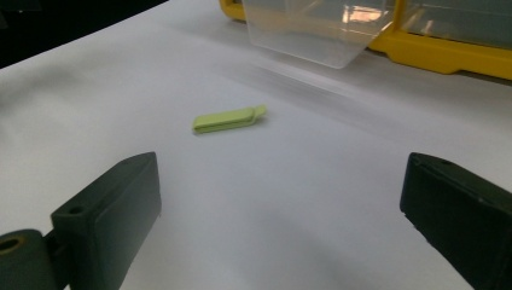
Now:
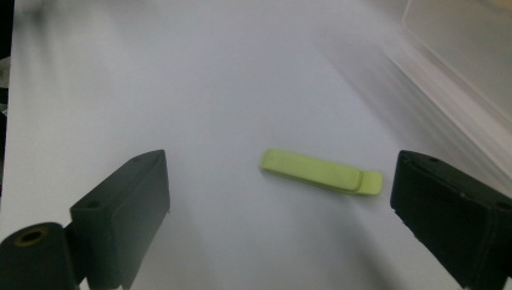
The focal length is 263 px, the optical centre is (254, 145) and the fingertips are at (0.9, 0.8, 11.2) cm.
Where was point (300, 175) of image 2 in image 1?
[218, 121]
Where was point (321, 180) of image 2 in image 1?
[231, 119]
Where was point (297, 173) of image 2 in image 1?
[217, 121]
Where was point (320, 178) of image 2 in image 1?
[230, 119]
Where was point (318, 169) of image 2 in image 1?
[228, 115]
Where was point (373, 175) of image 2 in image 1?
[260, 107]
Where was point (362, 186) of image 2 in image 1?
[255, 113]
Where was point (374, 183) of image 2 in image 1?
[261, 110]
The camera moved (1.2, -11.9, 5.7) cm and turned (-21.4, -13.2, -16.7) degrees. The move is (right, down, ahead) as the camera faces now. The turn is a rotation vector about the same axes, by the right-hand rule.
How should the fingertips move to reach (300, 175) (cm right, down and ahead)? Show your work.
Match in image 1: (218, 121)
Lens distortion: small
Corrected for the turn = (218, 121) rotated by (21.4, 13.2, 16.7) degrees = (303, 13)
Disparity in y = 13 − 175 = -162 px
Pixels from centre = 13 − 145 = -132 px
Depth = (focal length × move down − pixels from centre × move ahead) ÷ disparity = (263 × (-11.9) − (-132) × 5.7) ÷ (-162) = (-3129.7 − (-752.4)) ÷ (-162) = -2377.3 ÷ (-162) = 14.7 cm
Right of the camera = (x − centre x) × depth ÷ focal length = (300 − 254) × 14.7 ÷ 263 = 2.6 cm
Down from the camera = (y − centre y) × depth ÷ focal length = (175 − 145) × 14.7 ÷ 263 = 1.7 cm
Offset = (right, down, depth) − fingertips = (2.6, 1.7, 14.7) − (0.9, 0.8, 11.2) = (1.7, 0.9, 3.5) cm
Is that point where the fingertips would close? no
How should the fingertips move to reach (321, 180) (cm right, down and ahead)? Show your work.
Match in image 1: (231, 119)
Lens distortion: small
Corrected for the turn = (231, 119) rotated by (21.4, 13.2, 16.7) degrees = (318, 14)
Disparity in y = 14 − 180 = -166 px
Pixels from centre = 14 − 145 = -131 px
Depth = (focal length × move down − pixels from centre × move ahead) ÷ disparity = (263 × (-11.9) − (-131) × 5.7) ÷ (-166) = (-3129.7 − (-746.7)) ÷ (-166) = -2383 ÷ (-166) = 14.4 cm
Right of the camera = (x − centre x) × depth ÷ focal length = (321 − 254) × 14.4 ÷ 263 = 3.7 cm
Down from the camera = (y − centre y) × depth ÷ focal length = (180 − 145) × 14.4 ÷ 263 = 1.9 cm
Offset = (right, down, depth) − fingertips = (3.7, 1.9, 14.4) − (0.9, 0.8, 11.2) = (2.8, 1.1, 3.2) cm
Is that point where the fingertips would close? no
